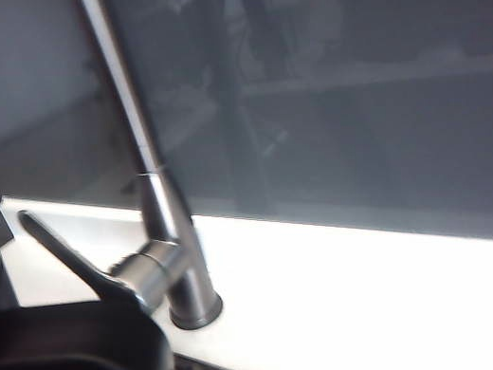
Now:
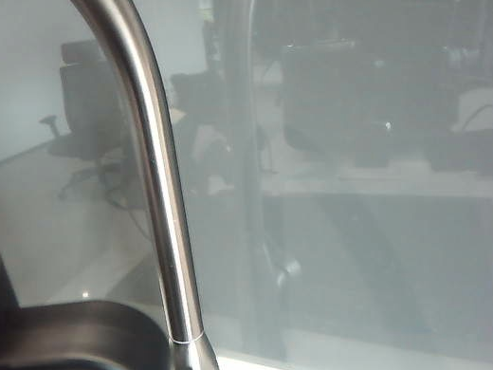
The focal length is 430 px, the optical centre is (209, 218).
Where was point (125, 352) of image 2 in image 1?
on the gripper
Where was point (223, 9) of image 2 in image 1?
out of view
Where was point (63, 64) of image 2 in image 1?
out of view
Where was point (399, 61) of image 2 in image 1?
out of view
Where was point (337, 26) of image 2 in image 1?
out of view
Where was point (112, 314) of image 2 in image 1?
on the gripper
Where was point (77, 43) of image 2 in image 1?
out of view
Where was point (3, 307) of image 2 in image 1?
on the gripper
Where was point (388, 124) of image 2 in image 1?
out of view
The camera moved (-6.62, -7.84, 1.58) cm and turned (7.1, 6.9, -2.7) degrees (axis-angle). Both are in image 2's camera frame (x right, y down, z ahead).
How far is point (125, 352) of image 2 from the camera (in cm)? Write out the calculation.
In image 1: it moves with the camera, so can't triangulate
Depth by eye ≈ 7.9 cm
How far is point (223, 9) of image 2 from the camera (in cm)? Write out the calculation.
In image 1: out of view, so can't triangulate
Depth by eye ≈ 26.0 cm
